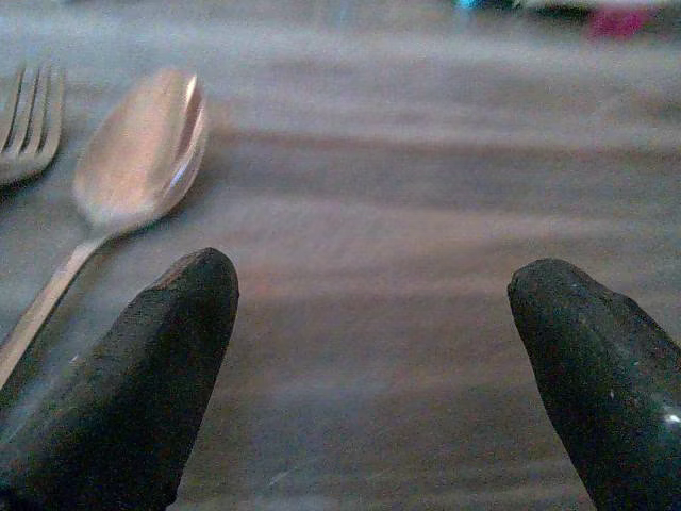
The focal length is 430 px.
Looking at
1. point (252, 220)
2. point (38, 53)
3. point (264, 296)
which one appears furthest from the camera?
point (38, 53)

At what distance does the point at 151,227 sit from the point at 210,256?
0.055 m

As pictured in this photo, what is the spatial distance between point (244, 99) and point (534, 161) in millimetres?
129

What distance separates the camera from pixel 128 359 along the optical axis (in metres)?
0.062

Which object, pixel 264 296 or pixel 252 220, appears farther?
pixel 252 220

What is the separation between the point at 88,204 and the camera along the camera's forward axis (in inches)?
5.38

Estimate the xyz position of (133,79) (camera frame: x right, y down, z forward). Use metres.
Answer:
(-0.098, -0.080, 0.202)

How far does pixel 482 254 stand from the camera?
0.453 ft

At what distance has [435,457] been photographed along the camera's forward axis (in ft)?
0.316

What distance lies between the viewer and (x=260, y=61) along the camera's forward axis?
0.223 metres

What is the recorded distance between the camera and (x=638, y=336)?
0.065 m

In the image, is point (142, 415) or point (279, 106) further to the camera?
point (279, 106)

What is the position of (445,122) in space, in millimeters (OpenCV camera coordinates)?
(46, -56, 191)

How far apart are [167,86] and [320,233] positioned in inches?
3.28

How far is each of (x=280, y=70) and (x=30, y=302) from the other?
0.155 meters

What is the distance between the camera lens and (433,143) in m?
0.180

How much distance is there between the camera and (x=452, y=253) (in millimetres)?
138

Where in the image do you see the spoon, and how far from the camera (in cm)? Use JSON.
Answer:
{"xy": [137, 148], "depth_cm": 14.6}
